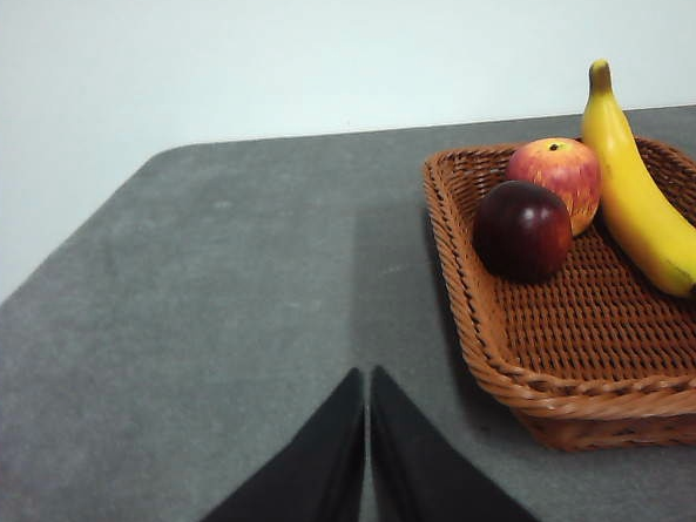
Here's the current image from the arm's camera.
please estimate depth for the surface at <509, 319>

12.6 inches

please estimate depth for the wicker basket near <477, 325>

9.6 inches

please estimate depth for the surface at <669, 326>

11.9 inches

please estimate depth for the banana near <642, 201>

13.6 inches

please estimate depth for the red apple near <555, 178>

14.1 inches

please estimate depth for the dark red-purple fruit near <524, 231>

12.7 inches

